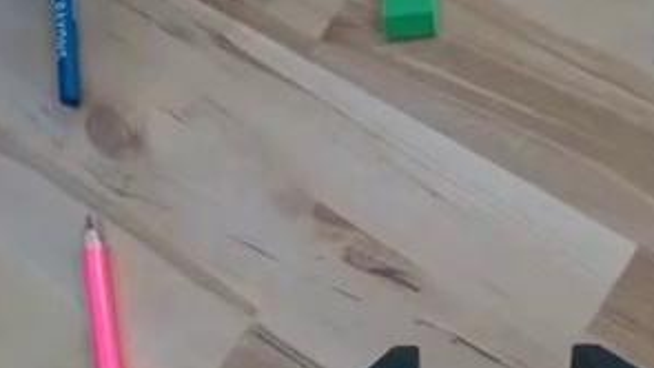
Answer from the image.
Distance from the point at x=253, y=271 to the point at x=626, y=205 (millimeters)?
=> 134 mm
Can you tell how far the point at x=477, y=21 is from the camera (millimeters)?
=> 266 mm
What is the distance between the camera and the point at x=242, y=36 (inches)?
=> 11.9 in
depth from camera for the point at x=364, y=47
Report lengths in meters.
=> 0.280 m
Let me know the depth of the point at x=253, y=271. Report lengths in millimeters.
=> 269 mm
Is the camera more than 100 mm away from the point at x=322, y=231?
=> yep
